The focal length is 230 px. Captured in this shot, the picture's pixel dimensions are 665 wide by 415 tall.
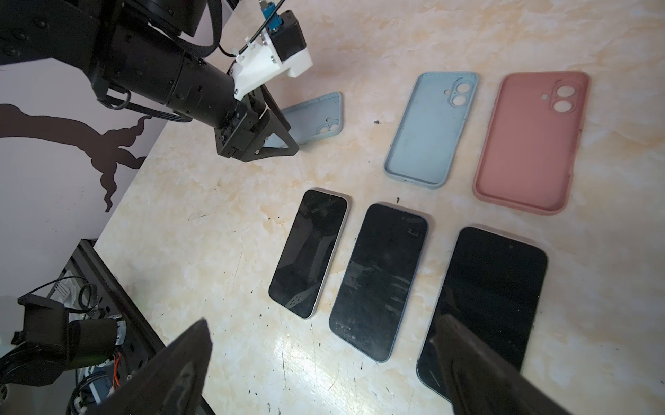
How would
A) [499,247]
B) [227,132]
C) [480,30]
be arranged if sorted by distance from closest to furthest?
[499,247]
[227,132]
[480,30]

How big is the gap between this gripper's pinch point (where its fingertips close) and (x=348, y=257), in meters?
0.19

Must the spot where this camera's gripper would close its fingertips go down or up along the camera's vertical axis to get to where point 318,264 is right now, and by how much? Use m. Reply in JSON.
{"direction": "down", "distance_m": 0.024}

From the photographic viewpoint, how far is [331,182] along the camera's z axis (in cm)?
33.1

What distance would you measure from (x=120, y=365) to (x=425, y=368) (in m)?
0.45

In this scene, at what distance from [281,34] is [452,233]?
0.26 meters

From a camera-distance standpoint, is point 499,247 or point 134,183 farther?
point 134,183

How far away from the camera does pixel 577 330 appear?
7.39 inches

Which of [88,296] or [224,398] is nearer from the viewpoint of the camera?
[224,398]

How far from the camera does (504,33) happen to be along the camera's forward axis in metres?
0.30

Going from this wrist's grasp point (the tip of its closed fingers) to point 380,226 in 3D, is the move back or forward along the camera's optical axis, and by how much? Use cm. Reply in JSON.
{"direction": "forward", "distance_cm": 17.9}

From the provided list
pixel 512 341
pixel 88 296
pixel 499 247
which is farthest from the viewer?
pixel 88 296

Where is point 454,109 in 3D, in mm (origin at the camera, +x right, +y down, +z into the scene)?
(162, -105, 289)

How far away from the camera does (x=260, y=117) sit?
270 millimetres

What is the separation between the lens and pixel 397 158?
0.983 feet

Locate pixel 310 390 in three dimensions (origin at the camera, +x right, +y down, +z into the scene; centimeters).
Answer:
(-1.5, 19.4, 25.4)

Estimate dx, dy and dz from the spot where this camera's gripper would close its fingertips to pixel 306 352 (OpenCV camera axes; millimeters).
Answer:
(-22, 114, 174)

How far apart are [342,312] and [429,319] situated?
9.1 cm

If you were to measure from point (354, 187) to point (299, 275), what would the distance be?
0.13 meters

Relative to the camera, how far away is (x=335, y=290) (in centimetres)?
28.0

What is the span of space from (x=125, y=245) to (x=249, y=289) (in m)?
0.35

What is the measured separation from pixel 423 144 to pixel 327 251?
0.17m

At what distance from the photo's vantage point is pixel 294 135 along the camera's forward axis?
0.39 metres

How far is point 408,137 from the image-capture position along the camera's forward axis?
0.30m

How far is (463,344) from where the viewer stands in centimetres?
7.8

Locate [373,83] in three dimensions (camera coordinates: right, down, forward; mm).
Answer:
(76, -167, 358)

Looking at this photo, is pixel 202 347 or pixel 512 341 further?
pixel 512 341
